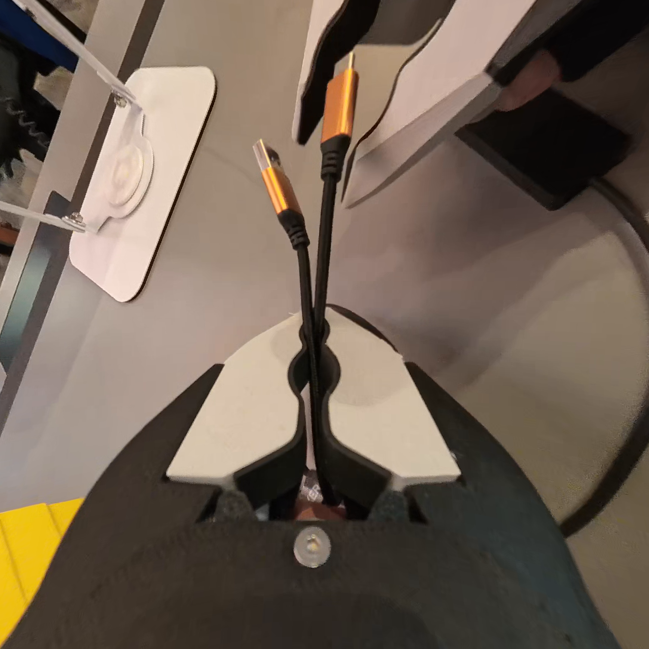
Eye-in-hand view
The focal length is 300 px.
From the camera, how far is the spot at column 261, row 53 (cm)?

24.8

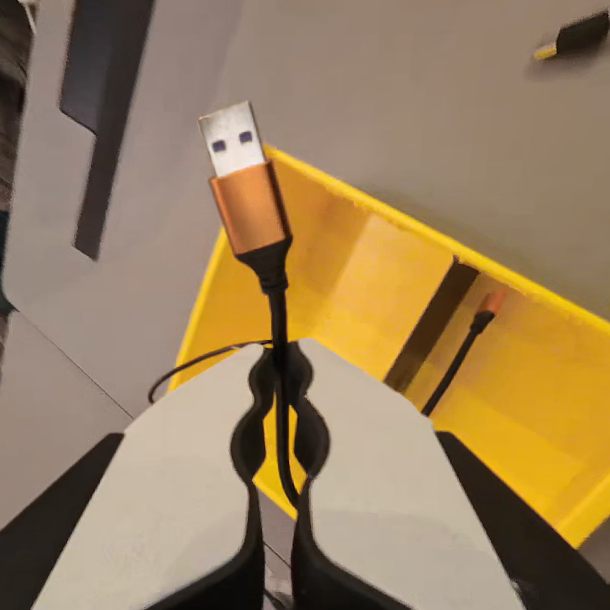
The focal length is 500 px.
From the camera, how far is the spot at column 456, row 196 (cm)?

37.7

